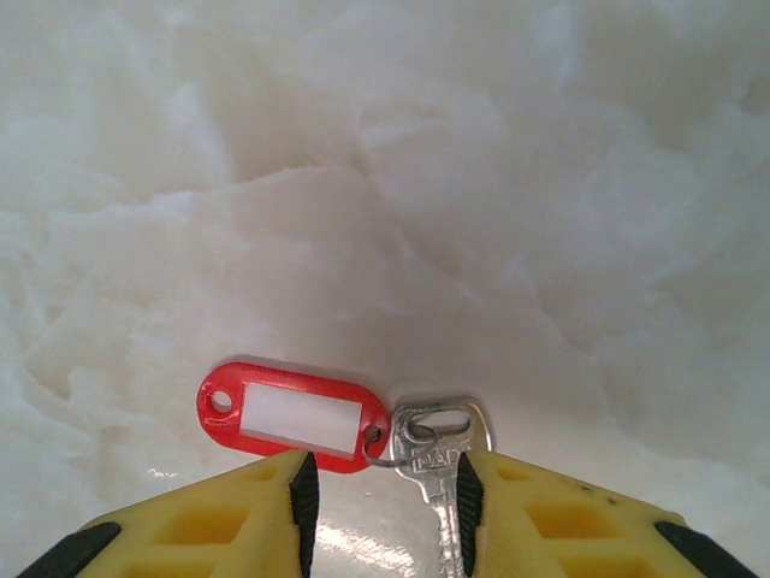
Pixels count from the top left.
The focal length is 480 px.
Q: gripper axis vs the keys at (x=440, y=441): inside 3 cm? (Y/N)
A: Y
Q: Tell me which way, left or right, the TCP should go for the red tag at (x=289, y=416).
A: left
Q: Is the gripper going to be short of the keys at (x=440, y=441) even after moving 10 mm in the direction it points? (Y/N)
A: Y
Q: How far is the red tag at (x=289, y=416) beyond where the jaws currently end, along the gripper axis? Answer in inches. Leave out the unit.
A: 1.0
